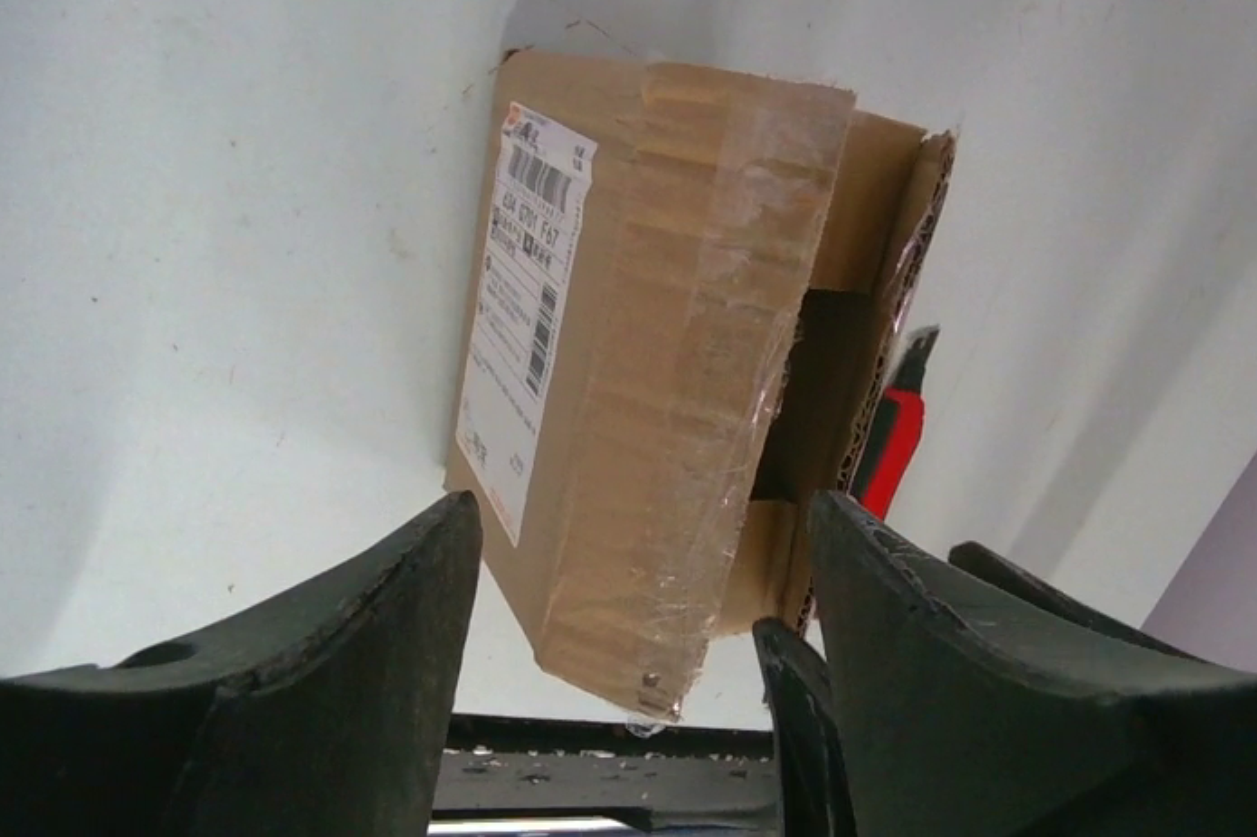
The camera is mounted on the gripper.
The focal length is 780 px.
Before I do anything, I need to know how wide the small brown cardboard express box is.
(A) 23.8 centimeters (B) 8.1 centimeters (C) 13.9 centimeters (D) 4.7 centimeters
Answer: C
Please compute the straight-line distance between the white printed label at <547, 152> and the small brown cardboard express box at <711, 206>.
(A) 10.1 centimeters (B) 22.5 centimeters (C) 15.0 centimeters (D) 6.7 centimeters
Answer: D
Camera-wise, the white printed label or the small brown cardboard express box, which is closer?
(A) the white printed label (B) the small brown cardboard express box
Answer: B
